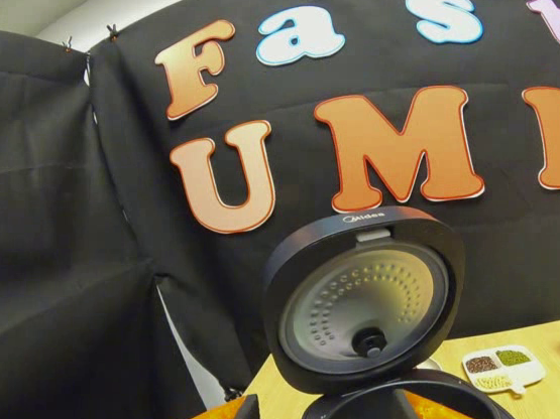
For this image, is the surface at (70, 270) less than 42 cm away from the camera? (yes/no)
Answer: No.
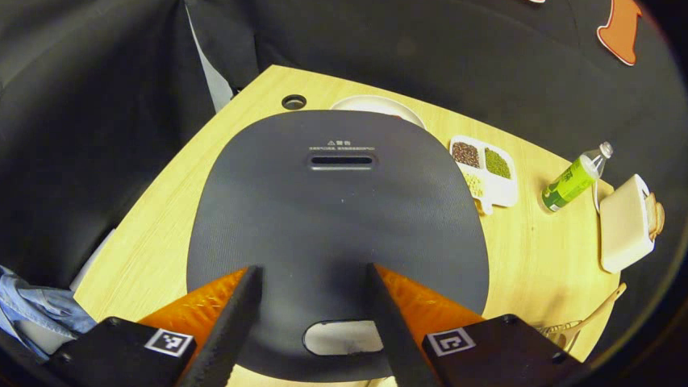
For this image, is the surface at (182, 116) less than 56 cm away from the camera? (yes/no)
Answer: No.
